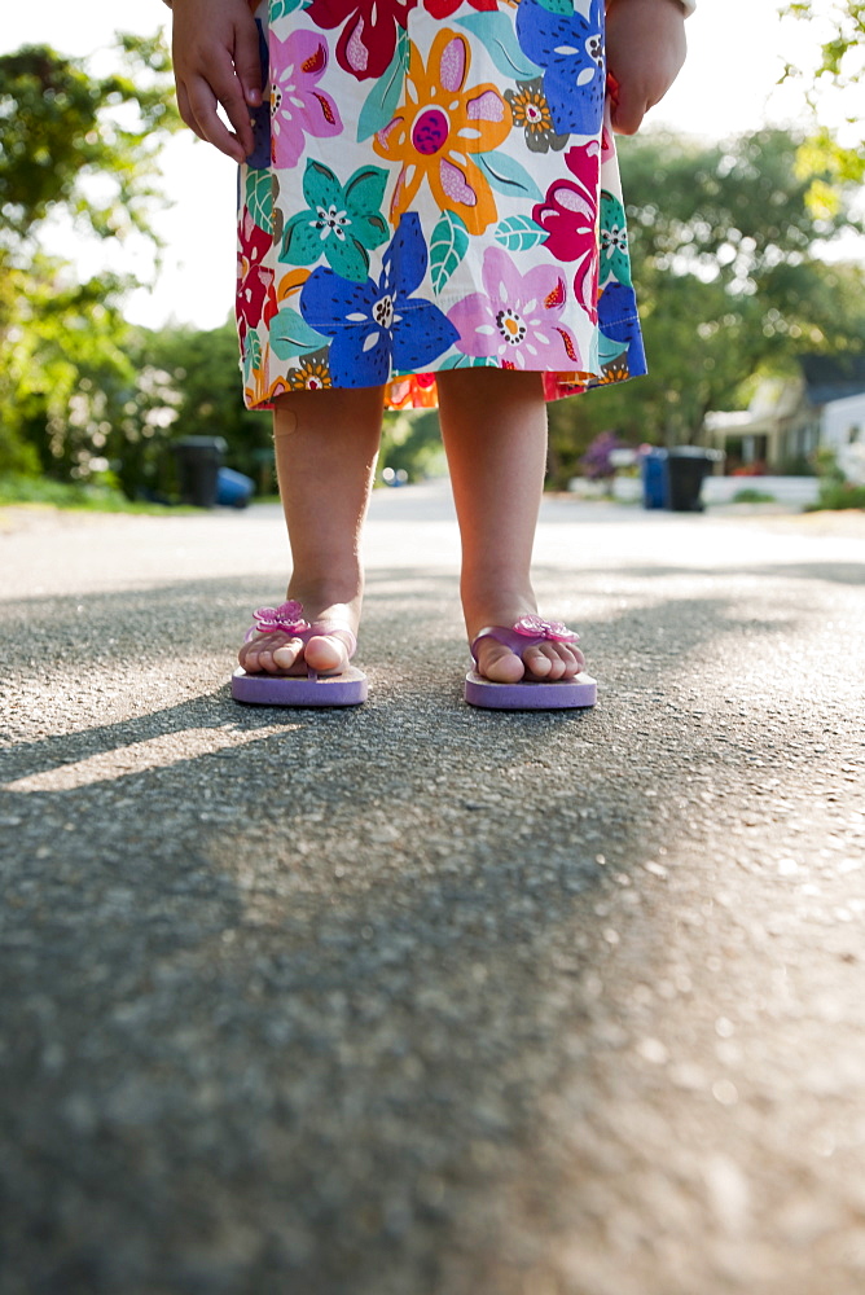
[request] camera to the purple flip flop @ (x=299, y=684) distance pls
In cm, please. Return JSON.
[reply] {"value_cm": 89}
